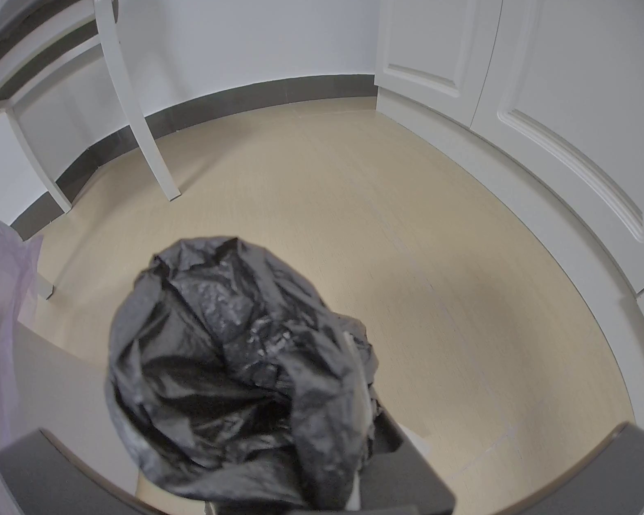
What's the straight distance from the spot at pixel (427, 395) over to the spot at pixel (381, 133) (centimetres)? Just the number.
55.9
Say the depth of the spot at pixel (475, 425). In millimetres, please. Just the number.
132
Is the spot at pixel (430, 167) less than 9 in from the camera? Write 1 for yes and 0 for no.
0
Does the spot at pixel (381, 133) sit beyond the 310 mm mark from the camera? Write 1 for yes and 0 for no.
1
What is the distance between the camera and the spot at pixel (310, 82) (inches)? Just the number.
25.9
